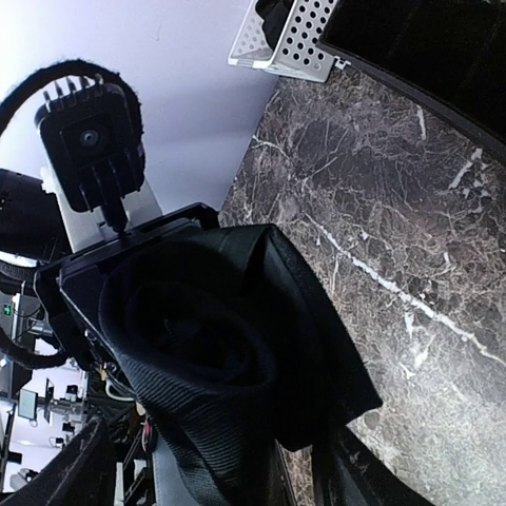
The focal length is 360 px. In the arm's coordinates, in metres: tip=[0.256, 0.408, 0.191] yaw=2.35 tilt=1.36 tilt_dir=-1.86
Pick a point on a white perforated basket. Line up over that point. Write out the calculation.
White perforated basket: at (296, 57)
Going straight down, the gripper lands at: (495, 409)
Offset right in the picture ≈ -0.036 m
Offset up in the picture ≈ 0.404 m
Picture right, in the arm's axes = (cos(yaw), sin(yaw)) = (cos(2.35), sin(2.35)) = (-0.703, 0.711)
Picture up, in the arm's axes = (-sin(yaw), cos(yaw)) = (-0.711, -0.703)
Move = offset right × picture right + offset up × picture up = -0.036 × (-0.703, 0.711) + 0.404 × (-0.711, -0.703) = (-0.262, -0.310) m
Target = tip + move = (0.256, 0.408) + (-0.262, -0.310) = (-0.006, 0.098) m
Length of the move = √((-0.262)² + (-0.310)²) = 0.406 m
Already lined up (within 0.02 m)? 0.406 ≥ 0.02, so no
